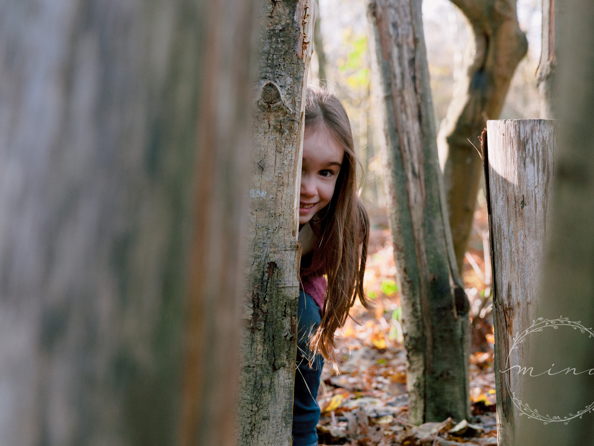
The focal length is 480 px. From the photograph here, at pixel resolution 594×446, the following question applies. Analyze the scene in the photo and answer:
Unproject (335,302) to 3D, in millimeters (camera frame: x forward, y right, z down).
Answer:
(2390, 192, 397)

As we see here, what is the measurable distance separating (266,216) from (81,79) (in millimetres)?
959

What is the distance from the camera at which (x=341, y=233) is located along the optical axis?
241 centimetres

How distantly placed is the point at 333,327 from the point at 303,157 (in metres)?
0.86

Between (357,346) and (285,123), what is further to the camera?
(357,346)

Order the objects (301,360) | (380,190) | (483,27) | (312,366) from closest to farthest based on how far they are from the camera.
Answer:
(301,360), (312,366), (483,27), (380,190)

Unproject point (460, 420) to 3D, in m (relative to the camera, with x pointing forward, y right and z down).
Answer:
(3.05, 1.05, 1.26)

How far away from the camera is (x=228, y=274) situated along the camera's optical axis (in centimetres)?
58

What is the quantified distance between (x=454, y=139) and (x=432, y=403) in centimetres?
226

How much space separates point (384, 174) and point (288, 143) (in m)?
1.86

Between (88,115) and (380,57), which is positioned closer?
(88,115)

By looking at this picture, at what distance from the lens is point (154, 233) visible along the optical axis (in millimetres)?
519

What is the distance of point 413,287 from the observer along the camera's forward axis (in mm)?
3108

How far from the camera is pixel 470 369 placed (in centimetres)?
370

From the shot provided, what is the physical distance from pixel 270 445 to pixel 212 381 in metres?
1.04

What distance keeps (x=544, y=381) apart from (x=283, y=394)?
101 centimetres

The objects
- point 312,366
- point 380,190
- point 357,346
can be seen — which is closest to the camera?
point 312,366

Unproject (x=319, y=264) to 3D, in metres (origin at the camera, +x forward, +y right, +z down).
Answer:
(2.42, 0.12, 0.21)

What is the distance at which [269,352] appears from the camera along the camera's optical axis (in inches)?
56.7

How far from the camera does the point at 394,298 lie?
747 cm

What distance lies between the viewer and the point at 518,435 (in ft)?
2.73

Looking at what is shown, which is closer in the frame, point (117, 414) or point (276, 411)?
point (117, 414)

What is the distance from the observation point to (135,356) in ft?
1.70
